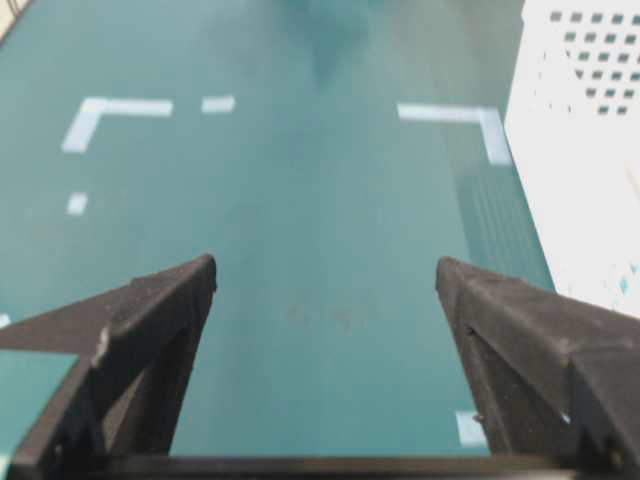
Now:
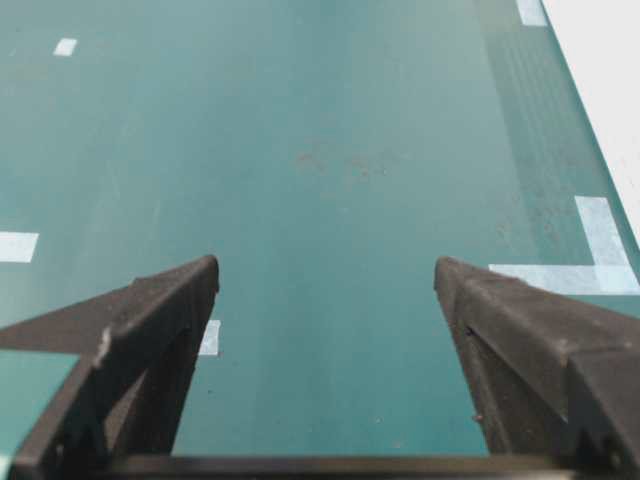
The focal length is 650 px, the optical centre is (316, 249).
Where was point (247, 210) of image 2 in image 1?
[243, 371]
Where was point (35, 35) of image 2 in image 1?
[49, 193]
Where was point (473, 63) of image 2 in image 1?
[444, 206]
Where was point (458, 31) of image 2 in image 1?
[431, 173]
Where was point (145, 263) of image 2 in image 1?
hidden
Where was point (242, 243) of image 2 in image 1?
[239, 405]
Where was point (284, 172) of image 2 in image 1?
[275, 329]
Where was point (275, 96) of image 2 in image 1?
[266, 249]
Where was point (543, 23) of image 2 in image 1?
[508, 162]
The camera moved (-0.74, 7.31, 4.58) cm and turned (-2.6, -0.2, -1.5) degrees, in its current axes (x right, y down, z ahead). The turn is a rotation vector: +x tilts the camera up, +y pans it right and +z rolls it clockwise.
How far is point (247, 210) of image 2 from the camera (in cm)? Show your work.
Match in image 1: (243, 371)
Lens distortion: small
Without the rotation = (243, 371) rotated by (2.6, 0.2, 1.5) degrees = (243, 339)
Shift in y = 339 - 210 = 129 px
Pixels from centre = 339 - 249 = 90 px
Depth = (focal length · move down - pixels from centre · move ahead) / shift = (650 · 7.31 - 90 · 4.58) / 129 = (4751.5 - 412.2) / 129 = 4339.3 / 129 = 33.6 cm
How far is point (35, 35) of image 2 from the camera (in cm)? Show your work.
Match in image 1: (49, 193)
Lens distortion: small
Without the rotation = (49, 193) rotated by (2.6, 0.2, 1.5) degrees = (52, 156)
Shift in y = 156 - 35 = 121 px
Pixels from centre = 156 - 249 = -93 px
Depth = (focal length · move down - pixels from centre · move ahead) / shift = (650 · 7.31 - (-93) · 4.58) / 121 = (4751.5 - (-425.94)) / 121 = 5177.44 / 121 = 42.8 cm
